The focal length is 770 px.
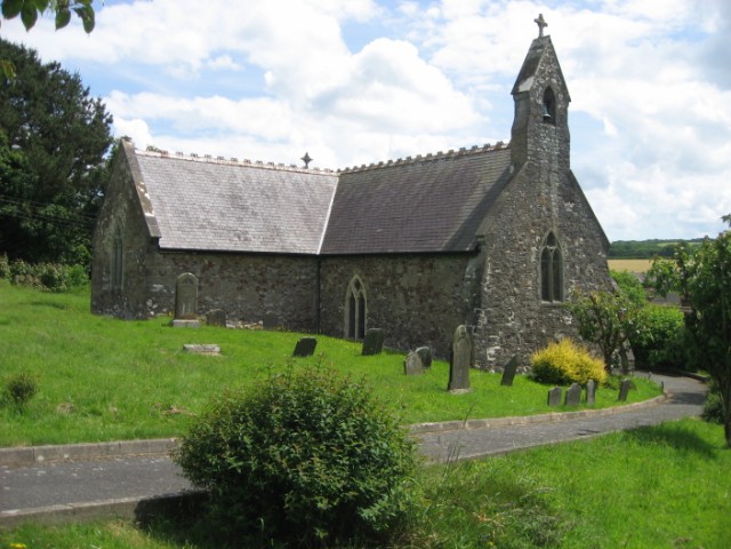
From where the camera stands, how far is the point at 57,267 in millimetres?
48625

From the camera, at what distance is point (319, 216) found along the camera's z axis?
32.0 m

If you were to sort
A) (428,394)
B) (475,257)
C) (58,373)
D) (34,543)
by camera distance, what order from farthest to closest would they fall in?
(475,257), (428,394), (58,373), (34,543)

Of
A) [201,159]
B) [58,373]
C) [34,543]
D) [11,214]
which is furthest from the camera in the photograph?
[11,214]

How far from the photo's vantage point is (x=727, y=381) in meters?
16.0

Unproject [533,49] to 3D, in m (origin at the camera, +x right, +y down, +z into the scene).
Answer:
(5.86, -7.81, 26.86)

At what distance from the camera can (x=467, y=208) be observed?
26.2m

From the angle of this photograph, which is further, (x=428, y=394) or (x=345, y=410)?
(x=428, y=394)

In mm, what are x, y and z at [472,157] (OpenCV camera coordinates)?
(3923, -4301, 28344)

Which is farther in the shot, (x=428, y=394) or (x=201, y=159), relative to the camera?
(x=201, y=159)

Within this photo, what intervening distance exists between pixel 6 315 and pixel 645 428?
58.4 ft

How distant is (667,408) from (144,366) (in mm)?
14156

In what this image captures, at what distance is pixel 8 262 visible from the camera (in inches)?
1951

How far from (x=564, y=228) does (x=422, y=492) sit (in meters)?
20.3

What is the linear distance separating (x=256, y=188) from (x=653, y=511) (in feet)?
77.4

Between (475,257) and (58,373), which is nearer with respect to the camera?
(58,373)

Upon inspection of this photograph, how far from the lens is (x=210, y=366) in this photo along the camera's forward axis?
16781 millimetres

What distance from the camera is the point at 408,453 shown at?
7879mm

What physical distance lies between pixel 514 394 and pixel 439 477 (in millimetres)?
10667

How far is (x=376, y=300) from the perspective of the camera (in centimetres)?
2786

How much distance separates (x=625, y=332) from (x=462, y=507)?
18.0m

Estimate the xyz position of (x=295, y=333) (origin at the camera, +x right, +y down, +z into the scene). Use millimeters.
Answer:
(-2531, 2119, 27797)

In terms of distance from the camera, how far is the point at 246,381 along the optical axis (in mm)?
15336
